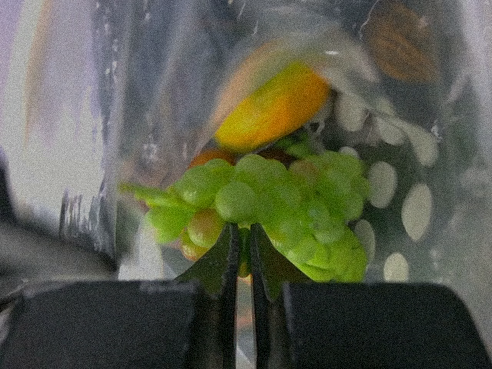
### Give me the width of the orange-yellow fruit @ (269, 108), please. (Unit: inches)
I'd say 1.7 inches.

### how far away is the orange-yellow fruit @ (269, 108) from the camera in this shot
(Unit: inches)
The camera is 9.1 inches from the orange-yellow fruit @ (269, 108).

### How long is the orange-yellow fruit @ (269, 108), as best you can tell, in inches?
Around 3.8 inches long.

